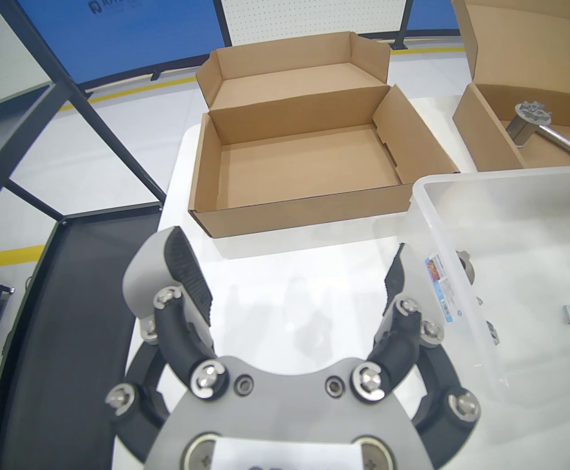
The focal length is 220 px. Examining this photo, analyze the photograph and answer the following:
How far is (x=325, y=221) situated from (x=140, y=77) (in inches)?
92.71

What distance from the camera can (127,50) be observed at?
1.523m

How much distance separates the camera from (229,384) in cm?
6.2

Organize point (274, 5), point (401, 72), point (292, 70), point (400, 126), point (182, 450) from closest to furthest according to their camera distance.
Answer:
point (182, 450) < point (400, 126) < point (292, 70) < point (274, 5) < point (401, 72)

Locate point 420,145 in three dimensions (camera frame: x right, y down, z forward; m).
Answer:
(0.185, -0.122, 0.298)

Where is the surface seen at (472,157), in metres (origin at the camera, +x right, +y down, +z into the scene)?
(0.296, -0.122, 0.339)

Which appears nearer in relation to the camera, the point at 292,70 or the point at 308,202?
the point at 308,202

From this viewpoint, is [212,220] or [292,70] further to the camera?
[292,70]

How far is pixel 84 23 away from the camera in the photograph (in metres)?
1.339

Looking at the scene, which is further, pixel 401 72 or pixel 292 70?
pixel 401 72

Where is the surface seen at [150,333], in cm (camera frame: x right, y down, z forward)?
(-5.5, 4.1, 8.5)

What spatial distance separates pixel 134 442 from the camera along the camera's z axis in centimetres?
5.8

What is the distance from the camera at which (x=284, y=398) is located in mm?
59

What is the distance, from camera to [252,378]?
0.064m

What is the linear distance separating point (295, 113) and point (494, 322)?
1.299ft

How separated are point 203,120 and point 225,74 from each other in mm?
235

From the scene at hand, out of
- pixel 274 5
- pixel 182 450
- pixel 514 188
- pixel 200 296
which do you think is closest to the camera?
pixel 182 450

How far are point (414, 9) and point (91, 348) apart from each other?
2.392 m

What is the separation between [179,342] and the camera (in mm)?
72

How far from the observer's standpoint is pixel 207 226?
0.910 ft

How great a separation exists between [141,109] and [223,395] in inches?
77.76

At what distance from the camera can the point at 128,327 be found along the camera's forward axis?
1.381 feet

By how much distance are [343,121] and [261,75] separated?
9.42 inches
